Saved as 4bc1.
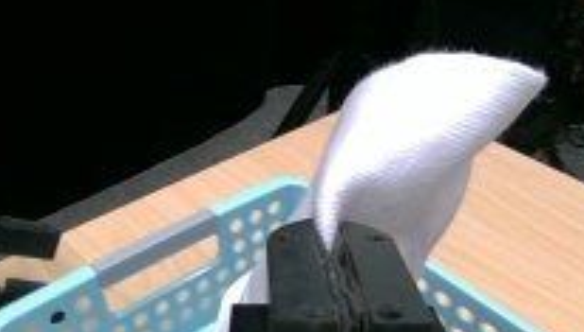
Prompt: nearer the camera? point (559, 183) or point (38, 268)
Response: point (38, 268)

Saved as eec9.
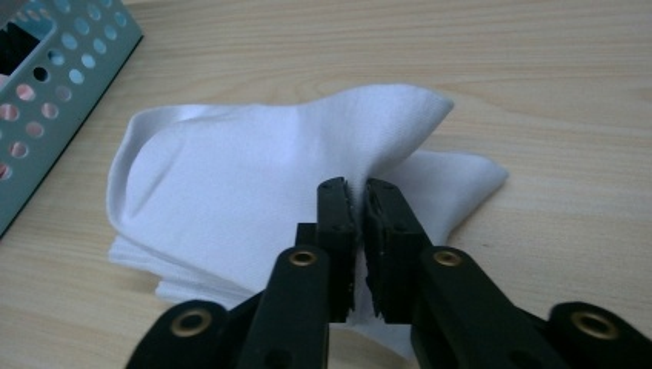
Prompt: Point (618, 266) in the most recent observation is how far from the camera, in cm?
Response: 12.1

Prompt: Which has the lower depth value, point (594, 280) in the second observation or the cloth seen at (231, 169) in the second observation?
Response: point (594, 280) in the second observation

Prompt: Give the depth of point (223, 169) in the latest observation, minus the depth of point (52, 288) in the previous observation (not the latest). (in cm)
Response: -15.0

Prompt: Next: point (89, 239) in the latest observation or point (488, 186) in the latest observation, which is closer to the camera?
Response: point (488, 186) in the latest observation

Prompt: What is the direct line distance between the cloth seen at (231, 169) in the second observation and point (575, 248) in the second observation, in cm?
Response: 14.9

